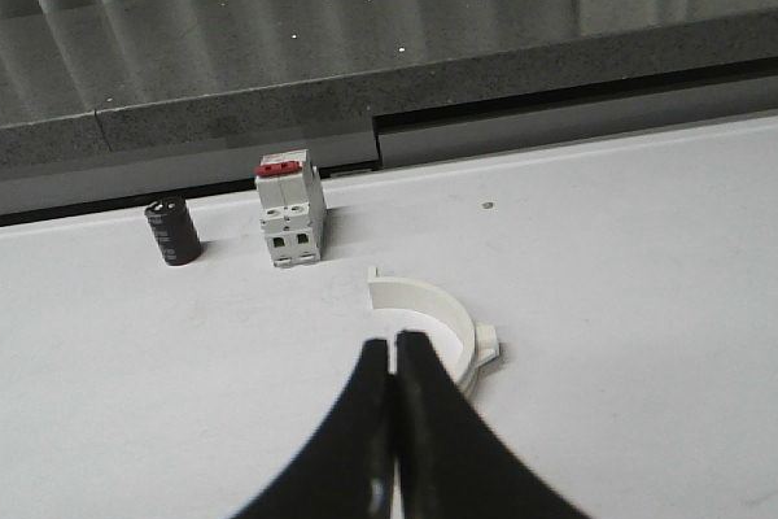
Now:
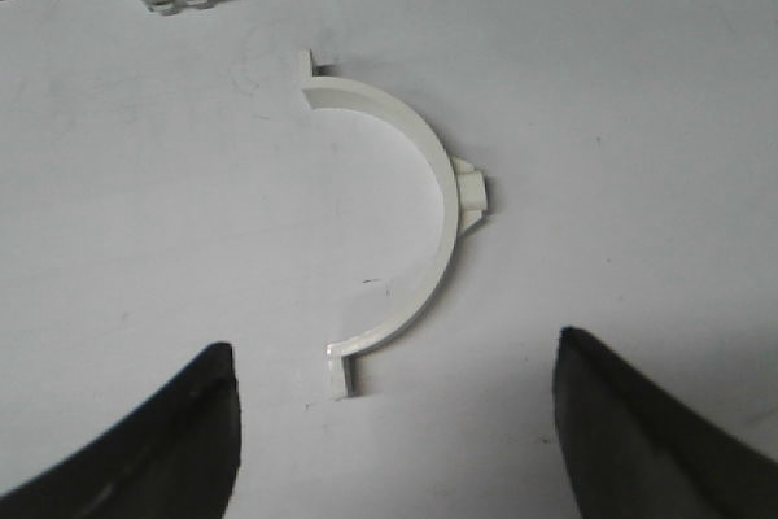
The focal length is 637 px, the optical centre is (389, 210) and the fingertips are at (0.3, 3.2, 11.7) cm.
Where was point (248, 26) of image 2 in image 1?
[337, 271]
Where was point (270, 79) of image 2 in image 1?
[346, 296]
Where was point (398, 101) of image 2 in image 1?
[436, 287]
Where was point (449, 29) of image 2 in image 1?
[475, 267]
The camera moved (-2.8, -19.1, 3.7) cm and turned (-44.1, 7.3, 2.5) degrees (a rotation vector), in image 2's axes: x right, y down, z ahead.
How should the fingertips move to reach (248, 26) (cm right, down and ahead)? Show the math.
Match in image 1: (337, 271)
Lens distortion: small
With the camera's turn undone = (337, 271) rotated by (44.1, -7.3, -2.5) degrees = (213, -299)
Shift in y = -299 - 26 = -325 px
Pixels from centre = -299 - 210 = -509 px
Depth = (focal length × move down - pixels from centre × move ahead) / shift = (637 × (-19.1) - (-509) × 3.7) / (-325) = (-12166.7 - (-1883.3)) / (-325) = -10283.4 / (-325) = 31.6 cm
Right of the camera = (x - centre x) × depth / focal length = (248 - 389) × 31.6 / 637 = -7.0 cm
Down from the camera = (y - centre y) × depth / focal length = (26 - 210) × 31.6 / 637 = -9.1 cm
Offset = (right, down, depth) - fingertips = (-7.0, -9.1, 31.6) - (0.3, 3.2, 11.7) = (-7.3, -12.3, 19.9) cm
If I closed now, would that point be between the fingertips? no
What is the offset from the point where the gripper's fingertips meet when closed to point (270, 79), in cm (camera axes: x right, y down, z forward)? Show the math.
Match in image 1: (346, 296)
Lens distortion: small
With the camera's turn undone = (346, 296) rotated by (44.1, -7.3, -2.5) degrees = (230, -260)
Shift in y = -260 - 79 = -339 px
Pixels from centre = -260 - 210 = -470 px
Depth = (focal length × move down - pixels from centre × move ahead) / shift = (637 × (-19.1) - (-470) × 3.7) / (-339) = (-12166.7 - (-1739)) / (-339) = -10427.7 / (-339) = 30.8 cm
Right of the camera = (x - centre x) × depth / focal length = (270 - 389) × 30.8 / 637 = -5.8 cm
Down from the camera = (y - centre y) × depth / focal length = (79 - 210) × 30.8 / 637 = -6.3 cm
Offset = (right, down, depth) - fingertips = (-5.8, -6.3, 30.8) - (0.3, 3.2, 11.7) = (-6.1, -9.5, 19.1) cm
If I closed now, would that point be between the fingertips? no
